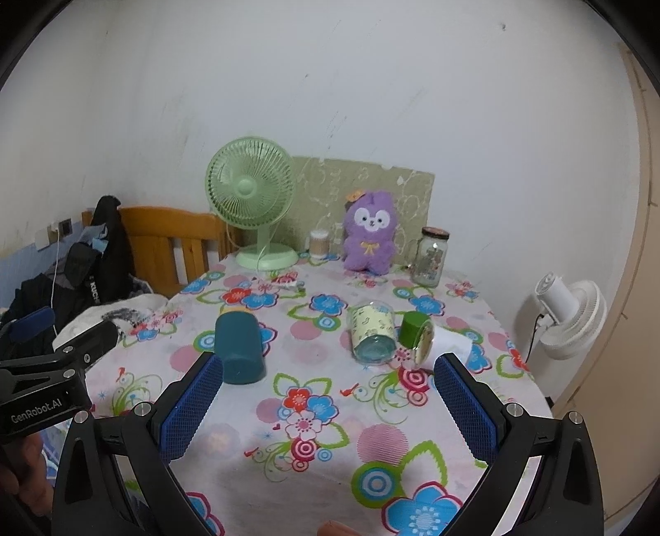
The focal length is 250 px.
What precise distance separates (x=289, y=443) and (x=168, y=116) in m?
1.004

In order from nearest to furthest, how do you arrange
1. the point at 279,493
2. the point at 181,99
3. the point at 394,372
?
the point at 279,493 → the point at 394,372 → the point at 181,99

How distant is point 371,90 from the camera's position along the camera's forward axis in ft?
1.802

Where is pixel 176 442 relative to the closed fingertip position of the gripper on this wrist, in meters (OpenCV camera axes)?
(-0.051, 0.016, -0.069)

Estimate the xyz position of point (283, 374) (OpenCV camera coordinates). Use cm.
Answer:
(-6.2, 12.6, 32.9)

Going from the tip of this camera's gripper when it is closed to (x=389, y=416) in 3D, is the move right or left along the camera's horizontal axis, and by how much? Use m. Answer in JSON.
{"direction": "right", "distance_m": 0.073}

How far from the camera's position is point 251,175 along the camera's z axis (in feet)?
1.634

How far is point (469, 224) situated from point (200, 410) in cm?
78.5

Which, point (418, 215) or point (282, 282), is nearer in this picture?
point (282, 282)

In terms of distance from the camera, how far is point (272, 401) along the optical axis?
0.284 meters

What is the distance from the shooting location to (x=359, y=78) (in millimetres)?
535

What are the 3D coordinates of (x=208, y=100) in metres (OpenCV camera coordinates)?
(-0.389, -0.590, 0.598)

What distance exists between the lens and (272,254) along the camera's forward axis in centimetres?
67.8

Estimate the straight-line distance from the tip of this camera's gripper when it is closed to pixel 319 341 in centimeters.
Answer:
27.8

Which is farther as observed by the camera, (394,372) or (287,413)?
(394,372)

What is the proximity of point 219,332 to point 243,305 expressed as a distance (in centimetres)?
15.4

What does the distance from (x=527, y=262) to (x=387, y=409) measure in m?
0.754

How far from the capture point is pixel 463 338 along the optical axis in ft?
1.044

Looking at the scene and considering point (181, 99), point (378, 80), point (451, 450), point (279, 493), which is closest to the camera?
point (279, 493)

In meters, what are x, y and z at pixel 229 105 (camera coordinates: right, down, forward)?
(-0.307, -0.549, 0.605)

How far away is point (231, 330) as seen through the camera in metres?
0.322

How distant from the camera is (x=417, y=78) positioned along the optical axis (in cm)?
50.7

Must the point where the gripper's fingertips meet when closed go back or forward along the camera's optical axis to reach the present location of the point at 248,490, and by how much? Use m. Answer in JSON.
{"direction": "forward", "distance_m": 0.044}

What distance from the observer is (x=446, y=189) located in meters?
0.640

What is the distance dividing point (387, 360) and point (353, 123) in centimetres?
60.7

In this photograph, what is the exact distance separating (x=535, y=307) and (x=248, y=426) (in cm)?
99.8

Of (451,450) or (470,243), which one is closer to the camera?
(451,450)
